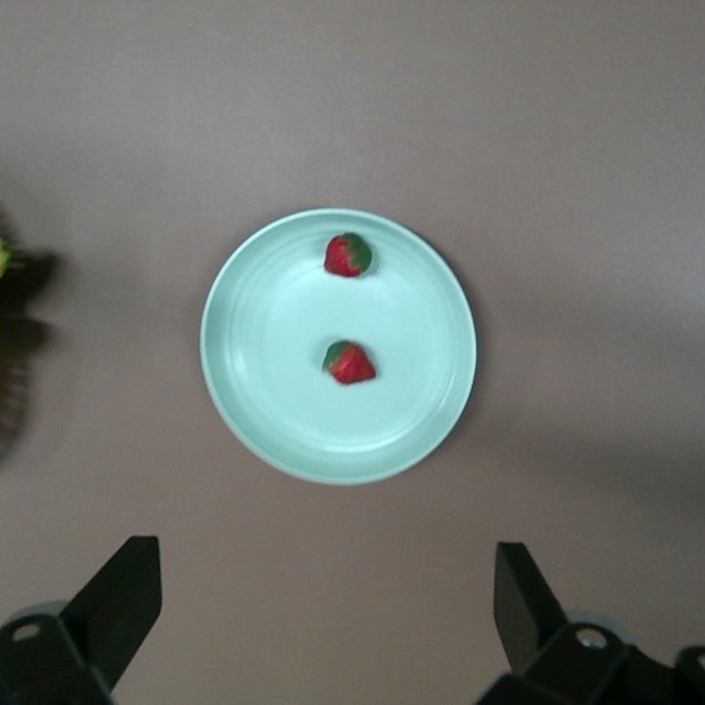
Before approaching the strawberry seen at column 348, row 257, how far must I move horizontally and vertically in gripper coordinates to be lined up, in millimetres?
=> Left 1 millimeter; up 110 millimeters
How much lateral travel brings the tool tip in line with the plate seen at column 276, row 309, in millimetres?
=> Left 56 millimeters
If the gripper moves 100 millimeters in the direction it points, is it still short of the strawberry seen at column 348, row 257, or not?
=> Yes
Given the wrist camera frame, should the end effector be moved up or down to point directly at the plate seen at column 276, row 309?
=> Up
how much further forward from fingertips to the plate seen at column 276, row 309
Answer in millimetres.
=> 269 millimeters
